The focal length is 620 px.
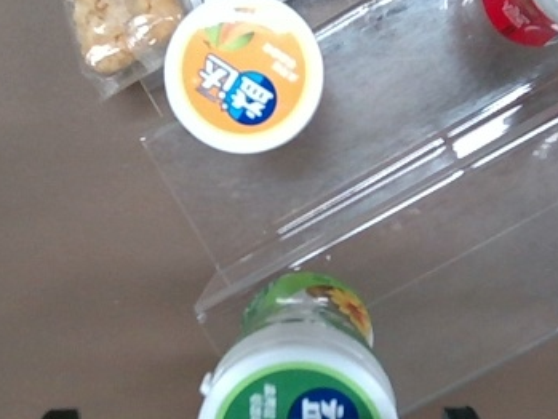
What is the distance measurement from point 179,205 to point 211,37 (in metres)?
0.199

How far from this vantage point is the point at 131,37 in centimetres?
32.6

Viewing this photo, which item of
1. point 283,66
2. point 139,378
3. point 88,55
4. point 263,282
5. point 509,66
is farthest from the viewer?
point 139,378

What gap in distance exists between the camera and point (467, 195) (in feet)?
0.770

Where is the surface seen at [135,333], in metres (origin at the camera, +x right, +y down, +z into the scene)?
(-0.094, 0.081, 0.409)

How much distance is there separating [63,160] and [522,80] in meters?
0.287

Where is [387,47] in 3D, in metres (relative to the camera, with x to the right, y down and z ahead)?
(0.065, -0.097, 0.366)

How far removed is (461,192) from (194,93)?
107 mm

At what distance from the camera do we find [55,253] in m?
0.406

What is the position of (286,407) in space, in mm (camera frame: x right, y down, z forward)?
(2, 51, 161)

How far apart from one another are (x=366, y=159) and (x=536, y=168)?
0.153 metres

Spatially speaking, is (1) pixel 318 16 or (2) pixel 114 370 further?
(2) pixel 114 370

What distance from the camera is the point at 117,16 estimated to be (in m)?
0.329

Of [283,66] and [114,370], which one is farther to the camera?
[114,370]

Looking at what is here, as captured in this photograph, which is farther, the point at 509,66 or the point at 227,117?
the point at 509,66

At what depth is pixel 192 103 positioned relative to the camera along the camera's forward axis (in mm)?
212

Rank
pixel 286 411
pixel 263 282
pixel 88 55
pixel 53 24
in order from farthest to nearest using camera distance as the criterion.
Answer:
pixel 53 24 → pixel 88 55 → pixel 263 282 → pixel 286 411

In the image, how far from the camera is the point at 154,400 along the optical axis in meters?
0.414

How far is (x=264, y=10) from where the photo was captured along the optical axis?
20.7 cm

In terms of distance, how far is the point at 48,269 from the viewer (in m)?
0.407

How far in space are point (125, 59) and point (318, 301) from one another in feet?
0.629

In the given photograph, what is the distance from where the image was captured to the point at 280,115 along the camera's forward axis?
21.2 cm

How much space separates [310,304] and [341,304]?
0.018m
